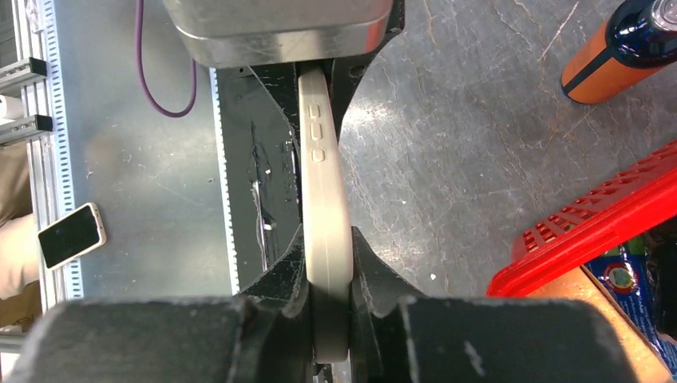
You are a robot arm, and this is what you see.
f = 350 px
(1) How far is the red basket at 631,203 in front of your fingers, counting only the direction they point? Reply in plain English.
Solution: The gripper's remaining advance to be level with the red basket at 631,203 is 1.8 cm.
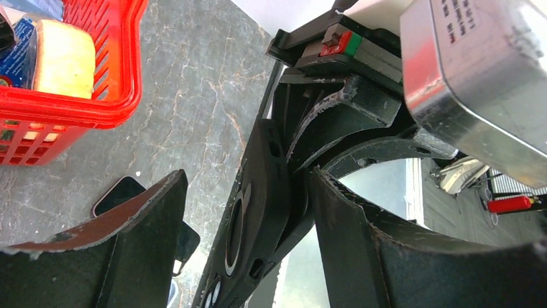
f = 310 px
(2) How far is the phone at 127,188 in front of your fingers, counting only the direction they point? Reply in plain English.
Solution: The gripper's remaining advance to be level with the phone at 127,188 is 13.4 cm.
